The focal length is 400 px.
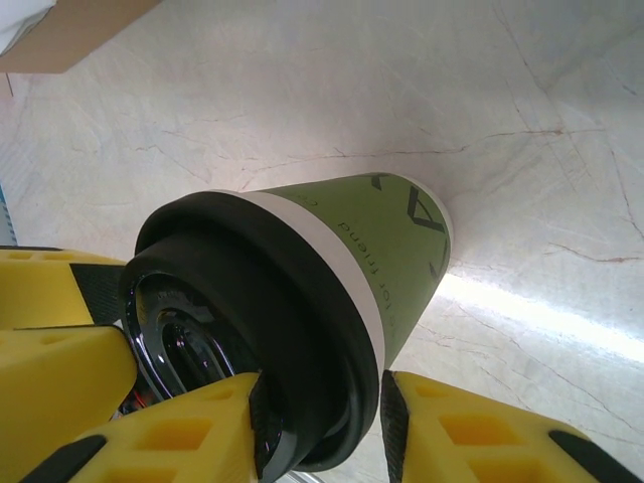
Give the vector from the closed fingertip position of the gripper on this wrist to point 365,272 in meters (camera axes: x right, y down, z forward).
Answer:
(0.011, -0.027, 0.013)

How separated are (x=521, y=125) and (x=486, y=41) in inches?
1.38

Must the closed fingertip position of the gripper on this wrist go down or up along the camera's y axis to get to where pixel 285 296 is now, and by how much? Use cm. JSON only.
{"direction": "up", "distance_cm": 2.3}

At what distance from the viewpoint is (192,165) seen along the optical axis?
279 millimetres

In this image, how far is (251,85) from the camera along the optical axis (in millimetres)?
226

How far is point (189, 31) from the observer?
24.1cm

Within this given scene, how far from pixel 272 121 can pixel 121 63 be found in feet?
0.493

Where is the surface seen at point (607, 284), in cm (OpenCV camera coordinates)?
(11.4, 1.6, 15.4)

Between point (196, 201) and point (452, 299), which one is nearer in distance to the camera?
point (196, 201)

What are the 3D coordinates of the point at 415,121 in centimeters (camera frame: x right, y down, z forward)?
(4.4, -5.5, 17.8)

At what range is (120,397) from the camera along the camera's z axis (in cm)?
9.4

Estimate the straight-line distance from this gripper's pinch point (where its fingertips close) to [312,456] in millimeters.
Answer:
28

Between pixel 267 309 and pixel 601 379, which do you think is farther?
pixel 601 379

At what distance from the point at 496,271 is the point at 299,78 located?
137mm

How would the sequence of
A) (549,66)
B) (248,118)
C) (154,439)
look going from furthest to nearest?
1. (248,118)
2. (549,66)
3. (154,439)

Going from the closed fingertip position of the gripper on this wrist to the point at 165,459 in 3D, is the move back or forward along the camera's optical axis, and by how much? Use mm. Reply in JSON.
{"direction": "back", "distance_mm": 35}

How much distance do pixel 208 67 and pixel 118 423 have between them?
224 millimetres

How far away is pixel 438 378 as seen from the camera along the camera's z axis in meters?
0.215

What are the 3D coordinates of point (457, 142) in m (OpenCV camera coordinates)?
(0.061, -0.044, 0.171)

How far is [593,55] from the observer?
0.444ft

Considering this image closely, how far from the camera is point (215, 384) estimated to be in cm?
8.1

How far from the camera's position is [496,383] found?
0.195m

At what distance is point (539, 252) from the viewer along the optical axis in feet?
0.541

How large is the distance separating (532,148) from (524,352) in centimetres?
9.3

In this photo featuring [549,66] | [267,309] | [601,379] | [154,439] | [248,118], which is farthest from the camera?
[248,118]

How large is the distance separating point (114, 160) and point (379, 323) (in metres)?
0.316
